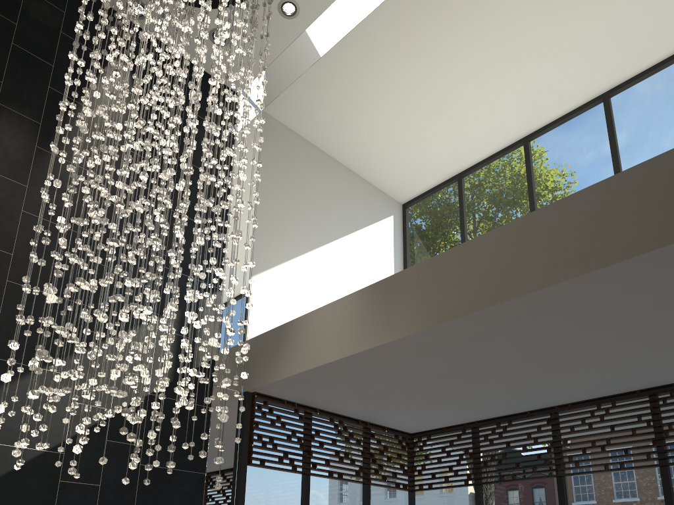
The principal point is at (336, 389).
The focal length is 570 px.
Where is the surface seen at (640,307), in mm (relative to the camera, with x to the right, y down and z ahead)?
(1770, -474, 3307)

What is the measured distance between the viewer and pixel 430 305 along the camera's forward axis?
368 cm

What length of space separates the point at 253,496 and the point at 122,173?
2800 millimetres

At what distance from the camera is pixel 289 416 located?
5393 mm

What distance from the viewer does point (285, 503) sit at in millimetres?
5146

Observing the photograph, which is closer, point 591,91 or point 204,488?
point 204,488

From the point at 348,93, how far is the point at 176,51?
2.76 metres

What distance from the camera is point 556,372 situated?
14.5 feet

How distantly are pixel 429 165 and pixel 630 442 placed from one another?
3.97m

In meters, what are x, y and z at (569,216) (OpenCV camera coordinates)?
(1.27, -0.94, 3.10)

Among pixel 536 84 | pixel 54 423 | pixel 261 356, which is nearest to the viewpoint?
pixel 54 423

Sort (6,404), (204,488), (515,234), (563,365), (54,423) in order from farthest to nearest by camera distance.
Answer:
(204,488) > (563,365) > (54,423) > (515,234) > (6,404)

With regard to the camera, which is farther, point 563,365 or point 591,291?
point 563,365

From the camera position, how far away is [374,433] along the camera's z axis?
6.02 meters

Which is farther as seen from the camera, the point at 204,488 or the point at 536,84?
the point at 536,84

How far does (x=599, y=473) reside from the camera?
494cm

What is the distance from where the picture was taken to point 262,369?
4920mm

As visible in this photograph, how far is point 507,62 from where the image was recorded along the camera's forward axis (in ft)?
17.7

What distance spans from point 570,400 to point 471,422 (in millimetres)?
1098

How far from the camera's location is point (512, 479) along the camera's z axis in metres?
5.44

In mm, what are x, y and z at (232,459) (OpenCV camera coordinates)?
(-896, 603, 4846)

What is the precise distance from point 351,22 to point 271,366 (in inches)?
124

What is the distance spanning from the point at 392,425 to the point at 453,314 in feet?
9.05
